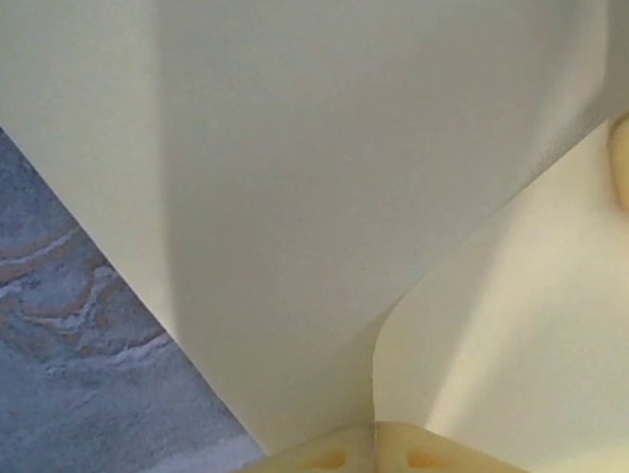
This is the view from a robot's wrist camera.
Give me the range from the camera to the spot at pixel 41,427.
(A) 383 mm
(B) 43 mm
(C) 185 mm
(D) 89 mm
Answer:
D
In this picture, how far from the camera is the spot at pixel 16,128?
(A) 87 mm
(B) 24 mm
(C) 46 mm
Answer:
A
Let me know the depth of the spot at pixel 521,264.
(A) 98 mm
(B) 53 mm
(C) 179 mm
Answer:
A
